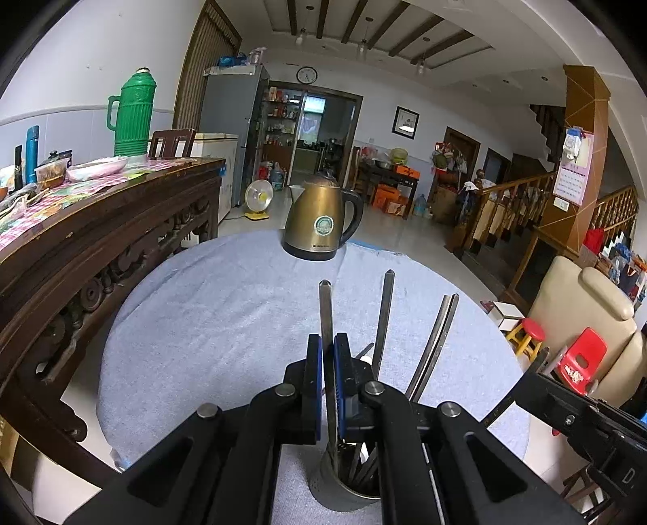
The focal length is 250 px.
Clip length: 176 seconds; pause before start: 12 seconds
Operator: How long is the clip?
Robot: 176 seconds
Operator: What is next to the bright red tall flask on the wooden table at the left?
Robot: The tall flask is green, not red; a wooden chair back is beside it.
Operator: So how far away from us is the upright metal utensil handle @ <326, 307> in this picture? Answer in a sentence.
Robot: From the lens, the upright metal utensil handle @ <326, 307> is about 4.9 inches away.
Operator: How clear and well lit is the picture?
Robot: The picture is bright and mostly sharp, with wide-angle distortion toward the edges.
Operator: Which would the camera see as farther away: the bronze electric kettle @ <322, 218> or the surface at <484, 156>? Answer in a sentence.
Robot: Checking the bronze electric kettle @ <322, 218> against the surface at <484, 156>, the farther from the camera turns out to be the surface at <484, 156>.
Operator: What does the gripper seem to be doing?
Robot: It seems to be reaching for or handling the utensils standing in a metal holder.
